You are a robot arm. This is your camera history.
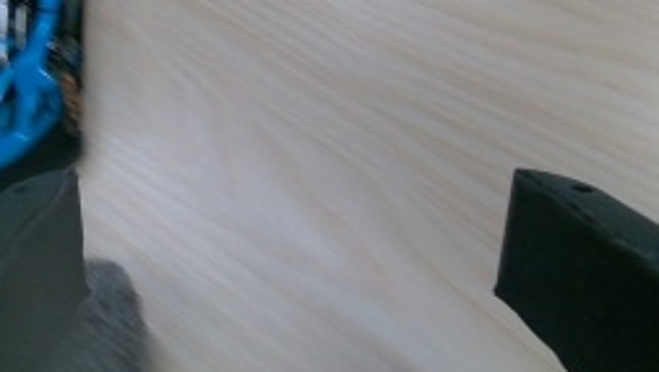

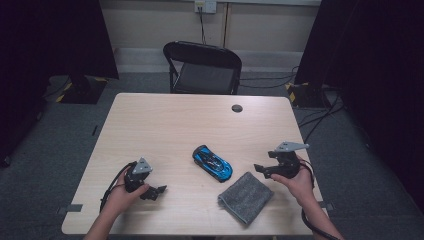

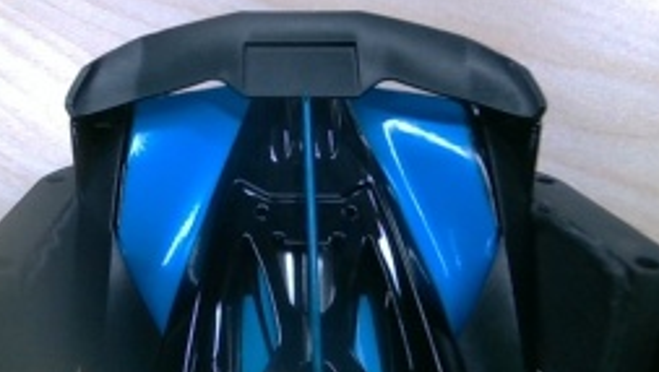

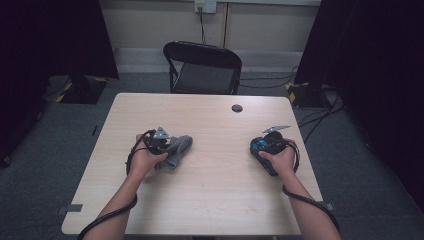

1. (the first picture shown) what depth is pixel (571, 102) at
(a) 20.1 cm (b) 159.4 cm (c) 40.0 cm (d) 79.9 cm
(a)
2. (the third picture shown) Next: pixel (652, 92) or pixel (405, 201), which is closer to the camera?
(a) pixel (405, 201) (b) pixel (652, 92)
(a)
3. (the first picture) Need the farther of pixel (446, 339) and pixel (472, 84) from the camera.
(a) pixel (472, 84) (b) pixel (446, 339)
(a)
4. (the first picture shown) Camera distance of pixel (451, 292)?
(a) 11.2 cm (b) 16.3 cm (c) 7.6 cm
(b)
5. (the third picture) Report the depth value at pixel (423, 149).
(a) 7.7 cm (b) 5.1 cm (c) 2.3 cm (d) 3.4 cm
(a)
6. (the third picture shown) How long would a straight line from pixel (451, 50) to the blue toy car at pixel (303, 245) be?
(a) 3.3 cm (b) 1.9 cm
(a)
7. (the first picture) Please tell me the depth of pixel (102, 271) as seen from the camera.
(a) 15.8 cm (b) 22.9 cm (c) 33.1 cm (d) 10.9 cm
(a)
